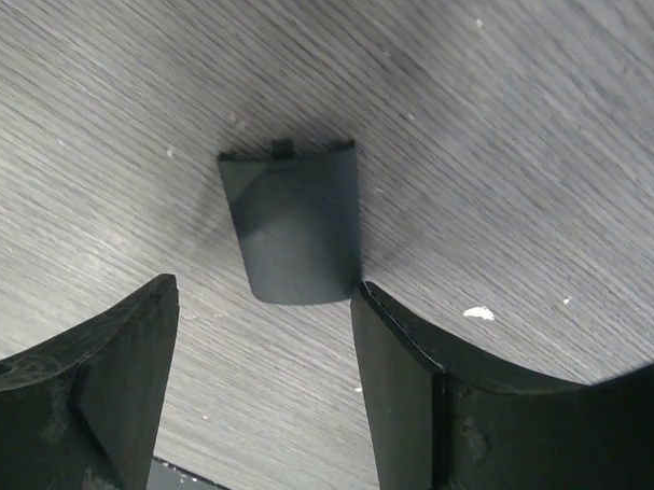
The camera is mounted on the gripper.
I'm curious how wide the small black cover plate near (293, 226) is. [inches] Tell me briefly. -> Something like 1.5 inches.
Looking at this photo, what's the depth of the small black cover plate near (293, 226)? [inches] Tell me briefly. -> 5.5 inches.
